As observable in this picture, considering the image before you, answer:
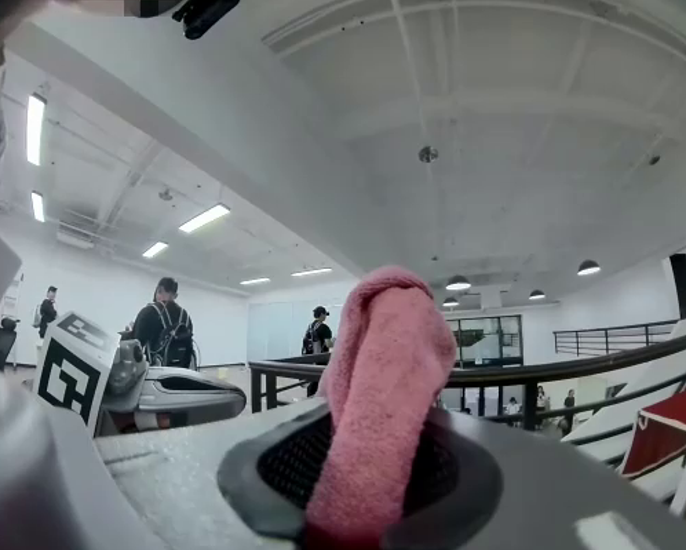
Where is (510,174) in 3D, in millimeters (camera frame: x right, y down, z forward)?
(2634, -1703, 2605)

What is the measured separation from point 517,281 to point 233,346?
1019.0cm

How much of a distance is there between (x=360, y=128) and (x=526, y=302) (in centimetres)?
770.8

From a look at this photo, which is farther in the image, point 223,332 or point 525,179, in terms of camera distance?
point 223,332

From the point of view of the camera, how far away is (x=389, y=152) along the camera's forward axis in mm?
2640

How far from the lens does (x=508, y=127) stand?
187.8cm

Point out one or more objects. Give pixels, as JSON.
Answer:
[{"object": "cloth", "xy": [378, 378]}, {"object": "handrail", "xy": [579, 370]}]

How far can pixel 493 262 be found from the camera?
5370 millimetres

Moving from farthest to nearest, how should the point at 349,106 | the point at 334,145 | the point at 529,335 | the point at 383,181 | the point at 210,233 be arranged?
the point at 529,335
the point at 210,233
the point at 383,181
the point at 334,145
the point at 349,106

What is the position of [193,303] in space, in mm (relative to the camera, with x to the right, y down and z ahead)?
(-4550, 785, 5626)

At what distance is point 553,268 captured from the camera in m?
4.952

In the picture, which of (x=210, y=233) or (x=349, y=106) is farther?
(x=210, y=233)

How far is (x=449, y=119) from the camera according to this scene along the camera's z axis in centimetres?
201.3

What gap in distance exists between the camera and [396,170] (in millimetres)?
2957

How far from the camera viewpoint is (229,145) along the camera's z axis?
1.091 metres

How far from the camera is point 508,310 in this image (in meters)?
6.378

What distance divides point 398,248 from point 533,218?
3290mm

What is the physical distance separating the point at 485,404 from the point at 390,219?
7507mm
